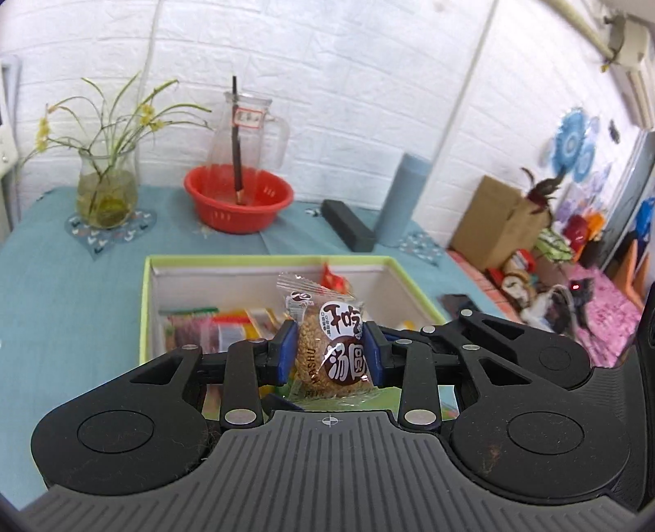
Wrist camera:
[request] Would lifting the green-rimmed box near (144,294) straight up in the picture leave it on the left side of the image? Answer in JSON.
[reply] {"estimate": "yes"}
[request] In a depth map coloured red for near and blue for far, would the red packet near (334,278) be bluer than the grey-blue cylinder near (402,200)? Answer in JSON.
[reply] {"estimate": "no"}
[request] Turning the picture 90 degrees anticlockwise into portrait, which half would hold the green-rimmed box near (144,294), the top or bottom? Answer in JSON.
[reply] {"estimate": "bottom"}
